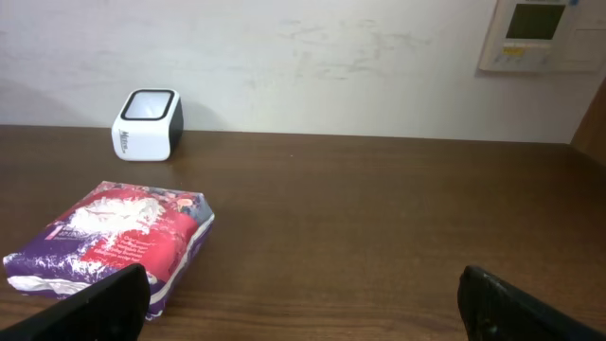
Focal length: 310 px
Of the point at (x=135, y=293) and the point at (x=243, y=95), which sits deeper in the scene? the point at (x=243, y=95)
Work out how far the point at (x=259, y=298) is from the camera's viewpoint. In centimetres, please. approximately 28.5 cm
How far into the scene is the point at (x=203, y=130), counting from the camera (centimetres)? approximately 63.2 cm
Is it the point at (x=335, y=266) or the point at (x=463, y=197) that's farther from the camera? the point at (x=463, y=197)
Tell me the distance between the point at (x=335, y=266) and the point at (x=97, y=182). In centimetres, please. approximately 36.9 cm
